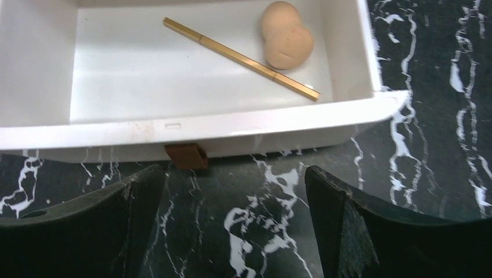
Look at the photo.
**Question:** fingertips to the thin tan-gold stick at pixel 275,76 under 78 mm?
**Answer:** No.

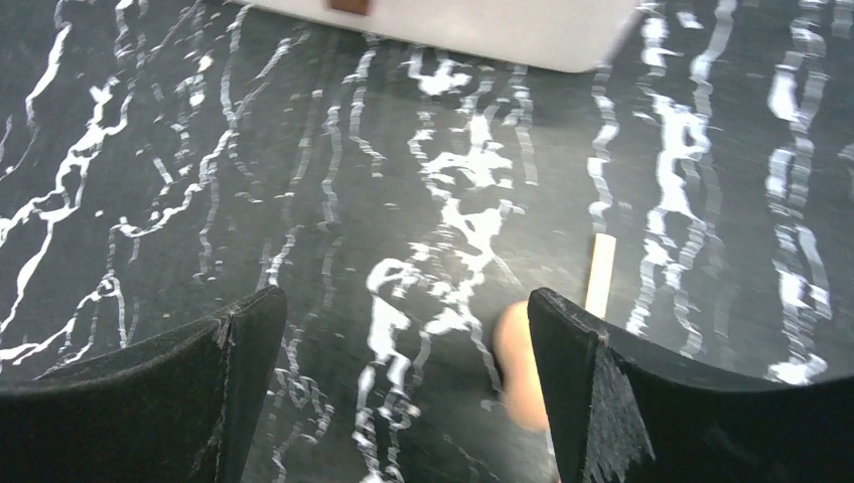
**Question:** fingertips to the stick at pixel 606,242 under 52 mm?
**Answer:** No.

